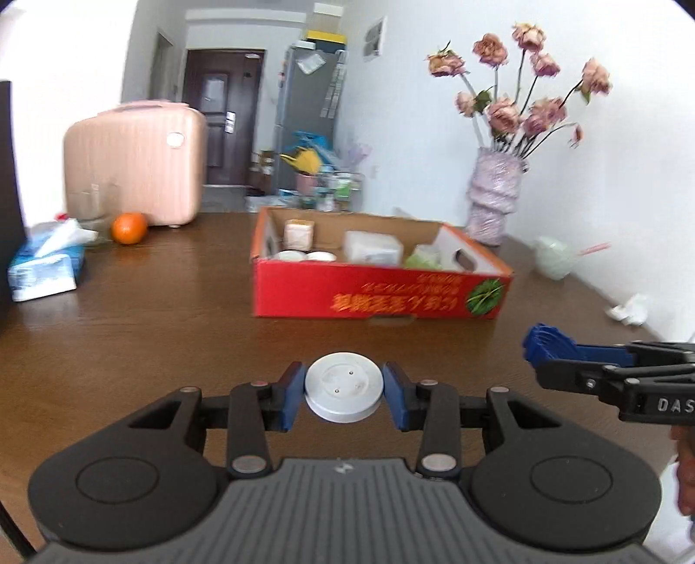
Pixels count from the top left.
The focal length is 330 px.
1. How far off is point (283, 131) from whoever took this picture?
2779 mm
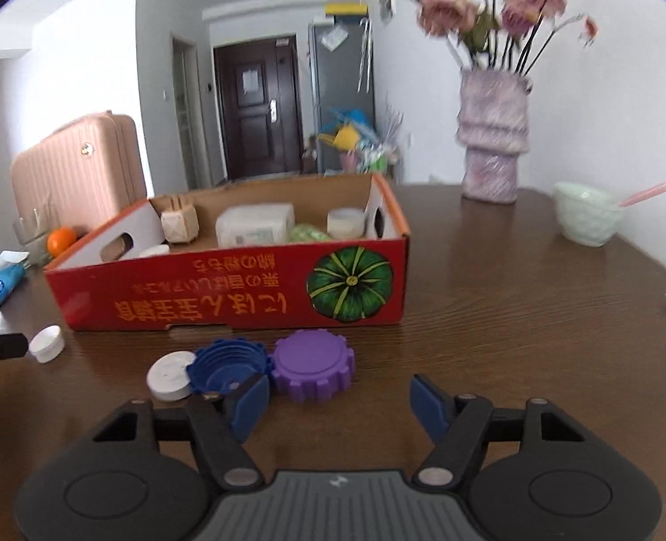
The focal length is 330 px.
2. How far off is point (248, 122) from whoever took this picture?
4253 mm
